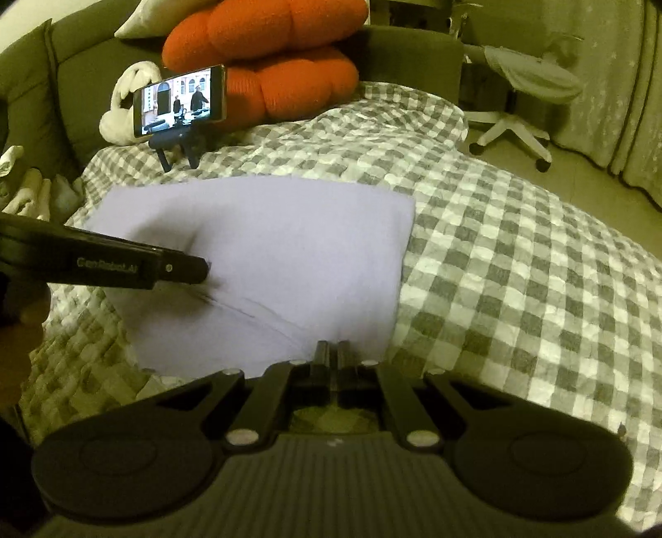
The swivel chair at pixel (534,74) sits seven hundred fifty-eight millimetres from the camera.
Between the white plush at pixel (120,127) and point (298,260), the one that lies farther from the camera is the white plush at pixel (120,127).
The camera is separated from point (476,370) by one hundred sixty-one millimetres.
Depth comparison of point (383,288) and point (572,195): the farther is point (572,195).
Measured point to point, the white plush at pixel (120,127) and the swivel chair at pixel (534,74) are one thousand two hundred seventy-two millimetres apart.
Point (476,370) lies at a distance from point (383,288) of about seventy-eight millimetres.
